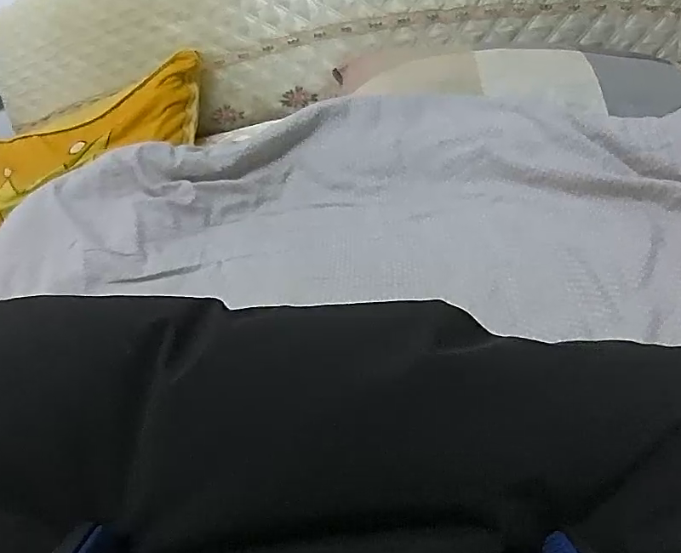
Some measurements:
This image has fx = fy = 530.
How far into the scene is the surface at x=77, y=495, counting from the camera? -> Approximately 0.111 m.
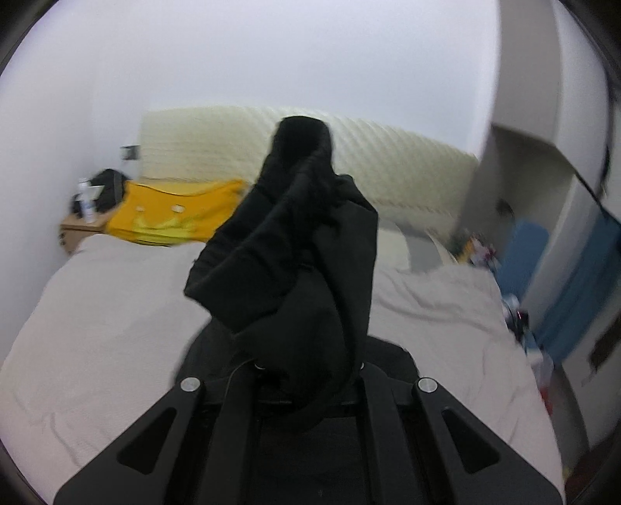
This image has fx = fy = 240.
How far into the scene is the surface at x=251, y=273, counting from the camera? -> Approximately 0.081 m.
